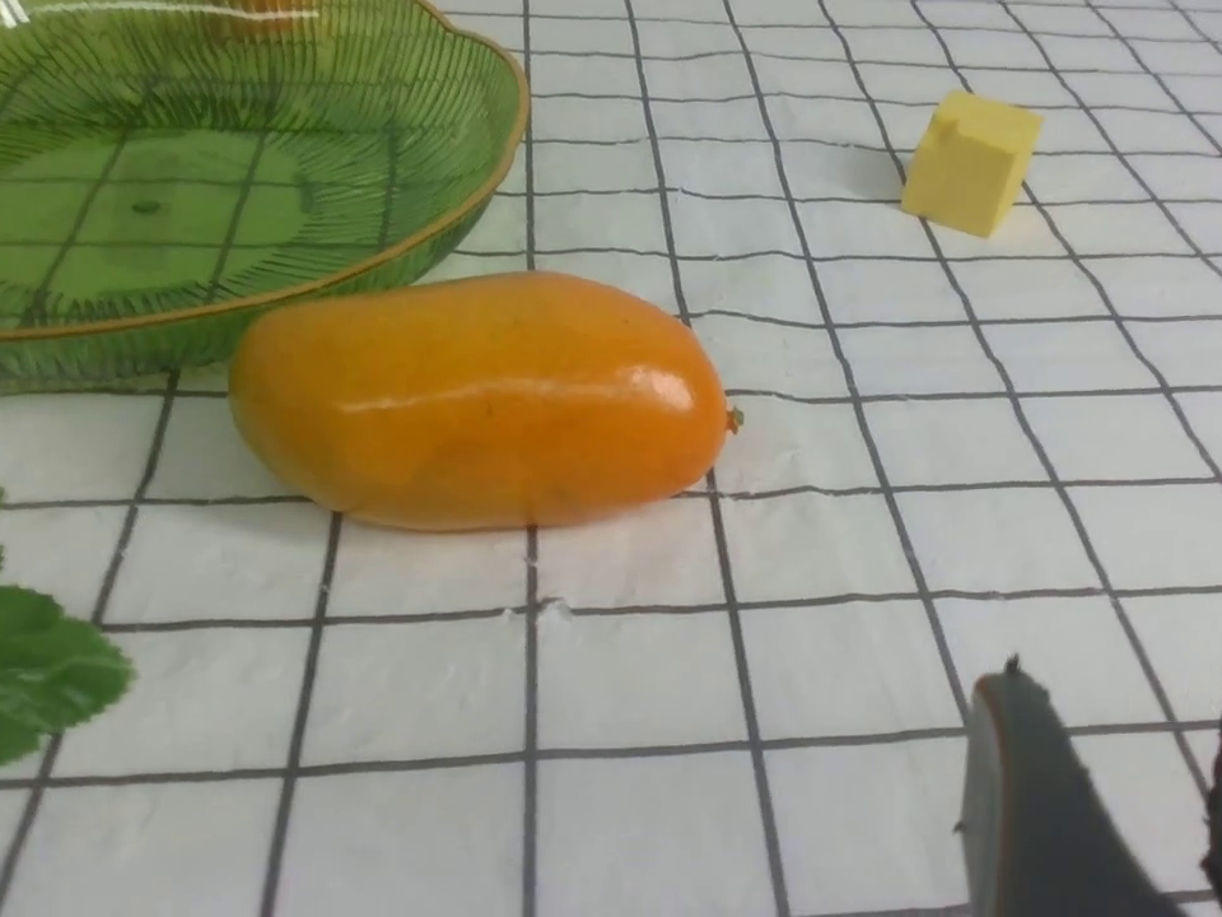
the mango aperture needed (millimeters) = 61
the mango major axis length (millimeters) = 114
